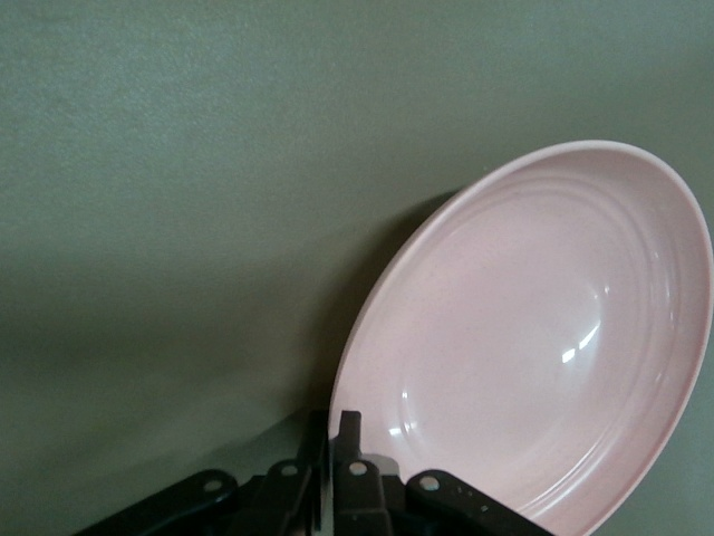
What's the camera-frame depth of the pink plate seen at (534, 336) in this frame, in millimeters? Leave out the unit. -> 187
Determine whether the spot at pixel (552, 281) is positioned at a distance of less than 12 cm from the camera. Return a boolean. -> False
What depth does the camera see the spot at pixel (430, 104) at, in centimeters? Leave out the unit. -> 17.1
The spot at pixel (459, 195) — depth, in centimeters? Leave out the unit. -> 15.1
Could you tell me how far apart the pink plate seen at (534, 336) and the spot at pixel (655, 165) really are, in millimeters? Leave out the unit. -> 81
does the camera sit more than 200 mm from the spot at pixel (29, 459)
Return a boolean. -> False
